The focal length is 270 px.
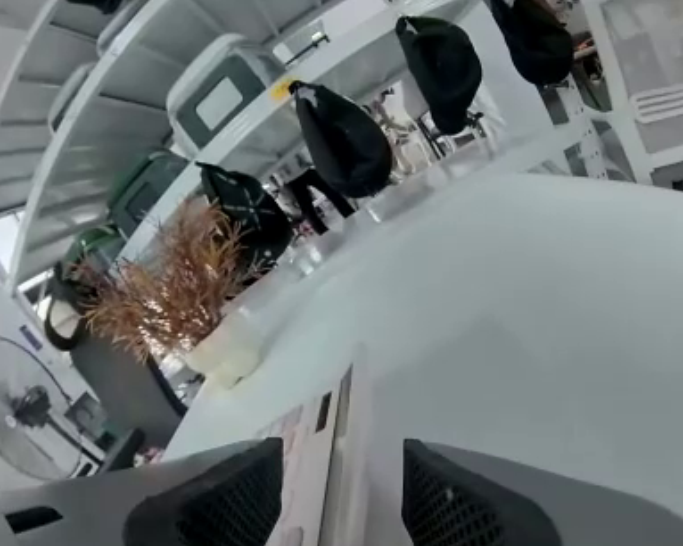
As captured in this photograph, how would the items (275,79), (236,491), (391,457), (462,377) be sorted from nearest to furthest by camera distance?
(236,491) < (391,457) < (462,377) < (275,79)

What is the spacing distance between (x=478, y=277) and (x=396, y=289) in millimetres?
99

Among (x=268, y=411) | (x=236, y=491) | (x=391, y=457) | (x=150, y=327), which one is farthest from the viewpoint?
(x=150, y=327)

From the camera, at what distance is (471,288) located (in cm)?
21.8

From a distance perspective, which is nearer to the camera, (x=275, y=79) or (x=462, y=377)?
(x=462, y=377)

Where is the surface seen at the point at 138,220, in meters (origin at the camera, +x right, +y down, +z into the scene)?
(-0.636, -0.183, 0.739)

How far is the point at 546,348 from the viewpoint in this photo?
0.126m

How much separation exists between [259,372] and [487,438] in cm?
30.8

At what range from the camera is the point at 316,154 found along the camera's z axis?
520 mm

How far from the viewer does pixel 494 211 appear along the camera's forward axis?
1.020ft

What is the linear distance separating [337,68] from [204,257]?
496mm

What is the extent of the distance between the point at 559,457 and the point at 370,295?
267 millimetres

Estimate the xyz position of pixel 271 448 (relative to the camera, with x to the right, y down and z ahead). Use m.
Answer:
(-0.026, 0.064, 0.084)

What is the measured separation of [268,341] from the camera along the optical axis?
0.429 m

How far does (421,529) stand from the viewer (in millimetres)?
64

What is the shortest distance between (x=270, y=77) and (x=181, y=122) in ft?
0.866

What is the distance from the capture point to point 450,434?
12.0 centimetres

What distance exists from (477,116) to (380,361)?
59.8 cm

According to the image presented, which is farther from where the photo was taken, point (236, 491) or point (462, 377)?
point (462, 377)

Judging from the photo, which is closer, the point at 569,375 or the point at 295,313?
the point at 569,375

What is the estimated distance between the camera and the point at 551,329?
0.439 ft

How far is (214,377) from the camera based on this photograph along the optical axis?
35.6 centimetres

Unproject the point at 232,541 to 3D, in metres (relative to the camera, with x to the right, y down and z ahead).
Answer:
(-0.034, 0.081, 0.055)
